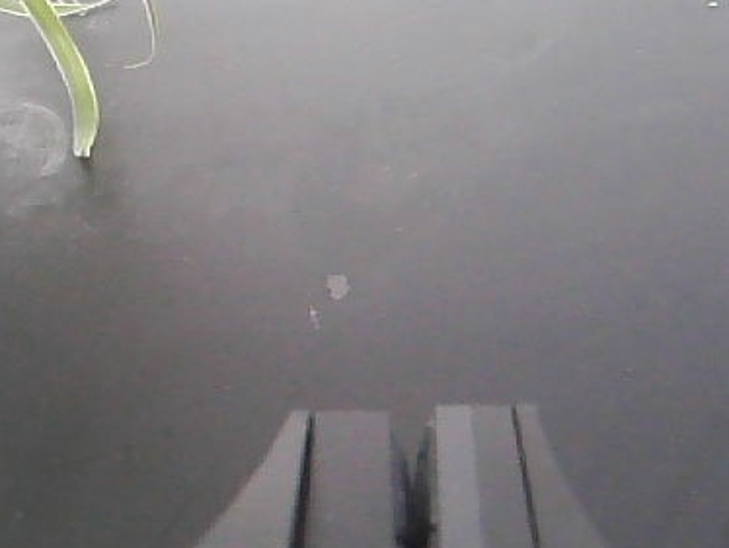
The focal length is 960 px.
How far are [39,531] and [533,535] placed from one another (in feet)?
0.752

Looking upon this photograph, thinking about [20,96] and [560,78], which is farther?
[20,96]

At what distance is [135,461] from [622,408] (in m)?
0.150

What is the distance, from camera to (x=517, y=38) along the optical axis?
1.627ft

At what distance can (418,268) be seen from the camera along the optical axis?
358 millimetres

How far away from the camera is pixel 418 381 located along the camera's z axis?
0.312 m

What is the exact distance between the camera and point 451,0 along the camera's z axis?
548 mm

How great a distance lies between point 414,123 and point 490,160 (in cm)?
5.1

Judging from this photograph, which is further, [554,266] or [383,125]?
[383,125]

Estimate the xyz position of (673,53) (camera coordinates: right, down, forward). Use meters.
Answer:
(0.149, -0.106, 0.455)

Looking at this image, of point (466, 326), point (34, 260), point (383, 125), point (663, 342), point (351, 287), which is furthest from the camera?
point (383, 125)

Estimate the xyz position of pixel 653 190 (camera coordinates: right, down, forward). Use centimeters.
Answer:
(11.3, -3.3, 37.1)

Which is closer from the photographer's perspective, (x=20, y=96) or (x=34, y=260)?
(x=34, y=260)

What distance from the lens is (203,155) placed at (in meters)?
0.452

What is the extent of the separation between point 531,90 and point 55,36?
0.777ft

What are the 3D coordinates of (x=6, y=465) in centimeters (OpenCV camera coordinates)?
(-11.2, 6.0, 31.3)

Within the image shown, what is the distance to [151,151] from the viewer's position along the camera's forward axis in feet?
1.520

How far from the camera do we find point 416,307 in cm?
34.1

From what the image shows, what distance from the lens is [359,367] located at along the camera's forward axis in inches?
12.66

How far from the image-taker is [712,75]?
0.432 metres

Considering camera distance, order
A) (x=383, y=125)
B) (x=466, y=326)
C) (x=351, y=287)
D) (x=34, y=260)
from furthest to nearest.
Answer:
(x=383, y=125) > (x=34, y=260) > (x=351, y=287) > (x=466, y=326)

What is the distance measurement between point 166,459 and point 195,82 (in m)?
0.266

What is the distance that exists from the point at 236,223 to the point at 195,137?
0.275ft
